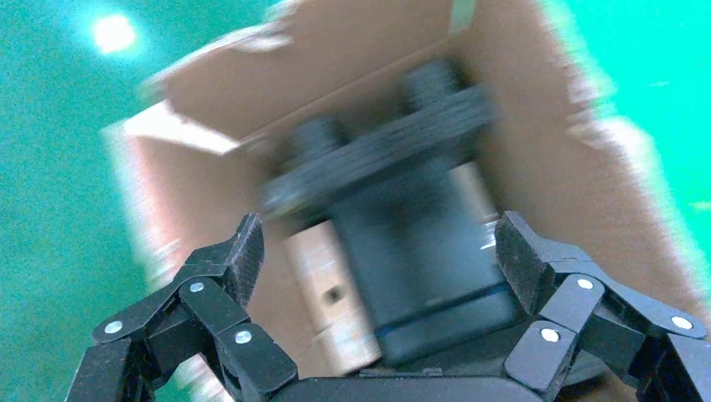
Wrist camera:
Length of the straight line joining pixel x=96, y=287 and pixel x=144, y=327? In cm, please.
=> approx. 43.9 centimeters
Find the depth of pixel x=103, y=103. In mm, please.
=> approx. 448 millimeters
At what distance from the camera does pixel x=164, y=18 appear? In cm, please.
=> approx. 44.3 centimeters
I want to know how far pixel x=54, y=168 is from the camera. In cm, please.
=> approx. 45.3 centimeters
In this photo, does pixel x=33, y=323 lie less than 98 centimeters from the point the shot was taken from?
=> yes
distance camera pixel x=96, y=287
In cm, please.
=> approx. 44.0 centimeters
